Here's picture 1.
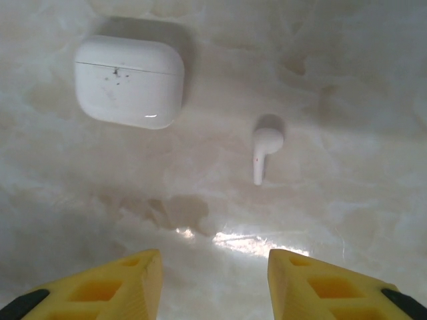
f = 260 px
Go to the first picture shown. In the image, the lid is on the left.
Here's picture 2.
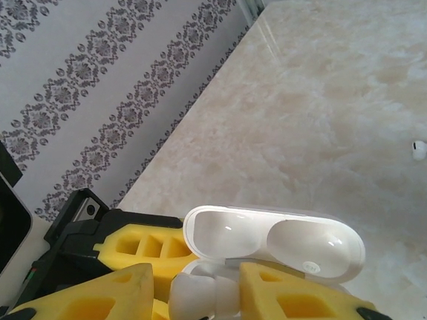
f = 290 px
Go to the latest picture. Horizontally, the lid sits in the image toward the right.
